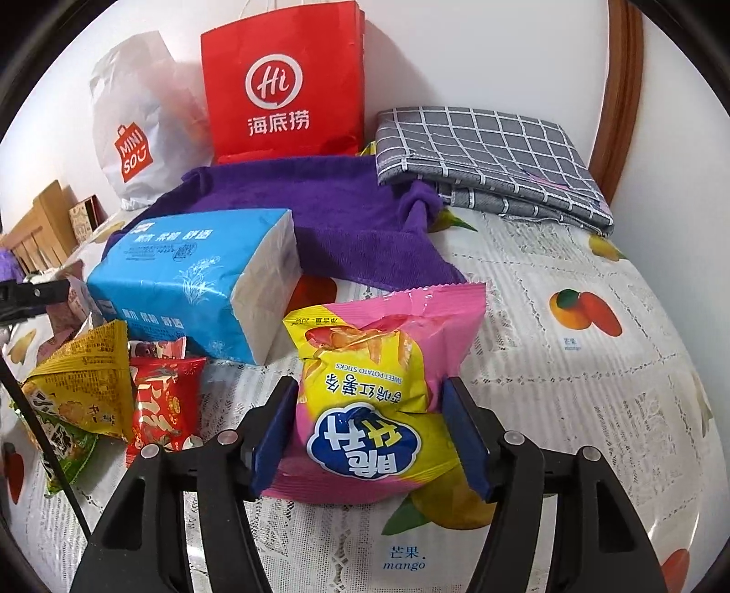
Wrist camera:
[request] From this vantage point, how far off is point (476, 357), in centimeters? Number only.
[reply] 15.6
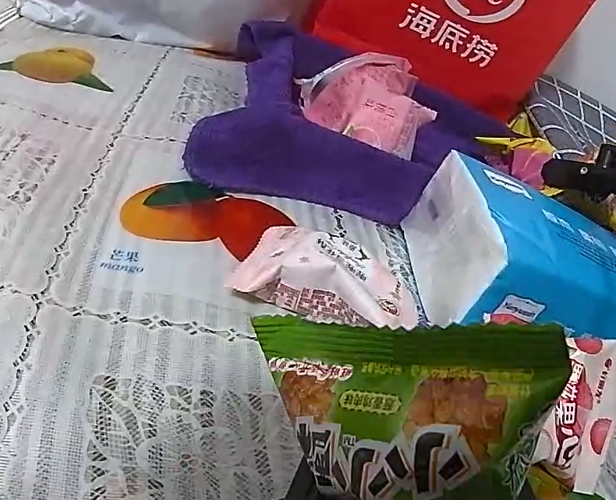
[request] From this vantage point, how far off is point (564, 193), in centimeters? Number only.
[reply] 28.3
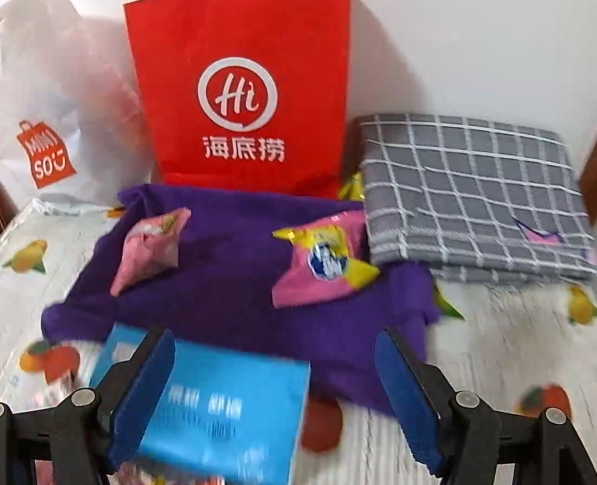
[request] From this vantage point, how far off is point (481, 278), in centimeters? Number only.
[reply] 32.3
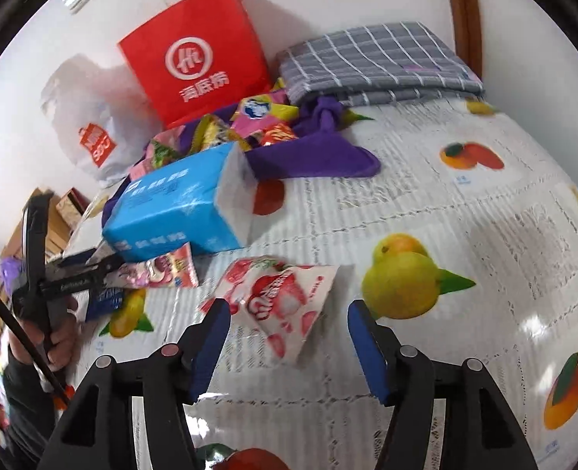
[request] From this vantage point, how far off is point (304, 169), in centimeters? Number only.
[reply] 22.6
